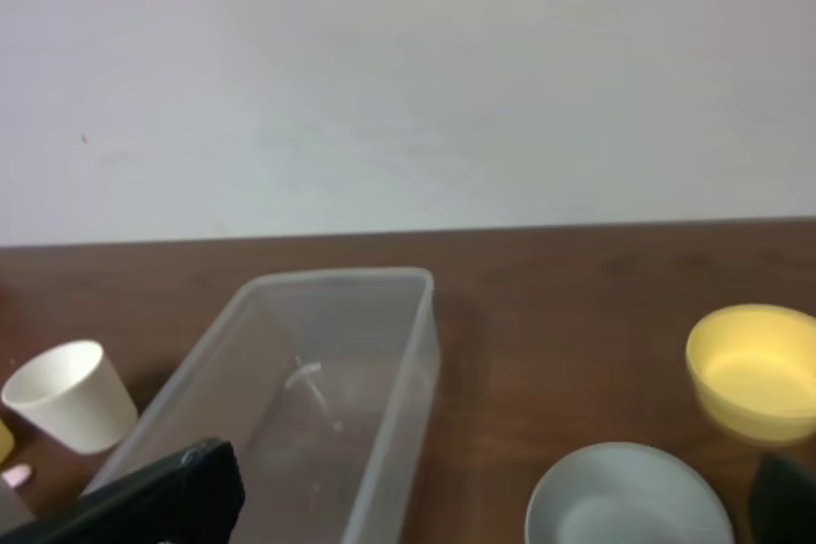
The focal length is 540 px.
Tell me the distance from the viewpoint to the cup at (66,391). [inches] Close to 16.8 in.
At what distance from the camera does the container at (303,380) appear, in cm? Somewhere near 51.6 cm.
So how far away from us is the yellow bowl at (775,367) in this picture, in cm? That's 44.1 cm.
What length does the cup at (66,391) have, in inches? 3.9 in.
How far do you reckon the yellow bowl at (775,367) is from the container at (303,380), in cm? approx 42.5 cm
